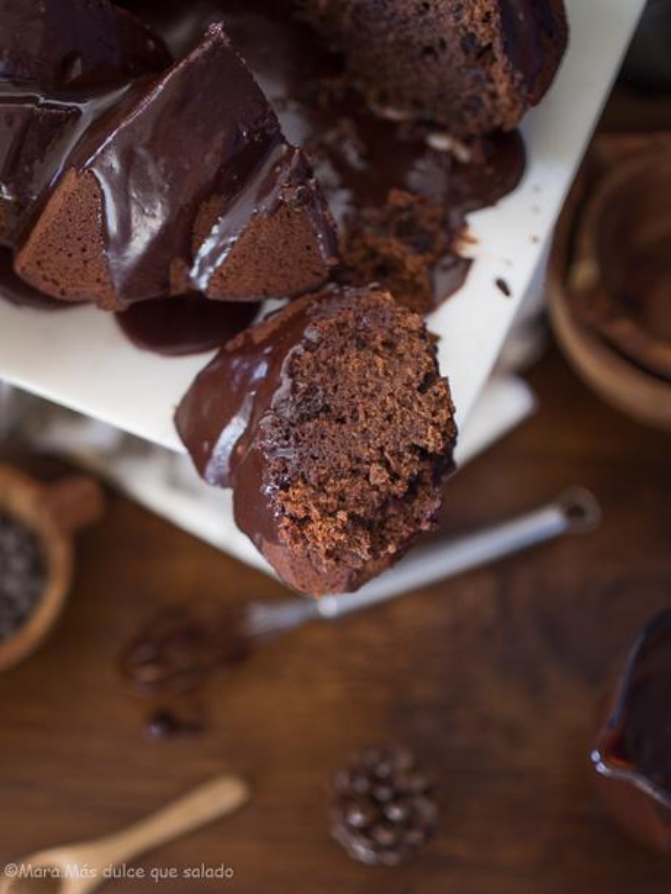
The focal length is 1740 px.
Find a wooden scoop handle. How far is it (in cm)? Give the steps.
Pixel: (172, 820)
Endpoints: (91, 861), (247, 783)
Apparent span = √((247 − 91)² + (861 − 783)²) = 174 px
Actual span ≈ 6.7 cm
Distance = focal length × actual span / apparent span = 1740 × 6.7 / 174 = 67.0 cm
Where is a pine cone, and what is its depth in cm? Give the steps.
Pixel: (382, 807)
Endpoints: (382, 864), (385, 747)
Apparent span = √((385 − 382)² + (864 − 747)²) = 117 px
Actual span ≈ 4.5 cm
Distance = focal length × actual span / apparent span = 1740 × 4.5 / 117 = 66.9 cm
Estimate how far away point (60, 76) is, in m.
0.536
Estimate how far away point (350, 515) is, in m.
0.535
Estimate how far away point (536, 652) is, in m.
0.690
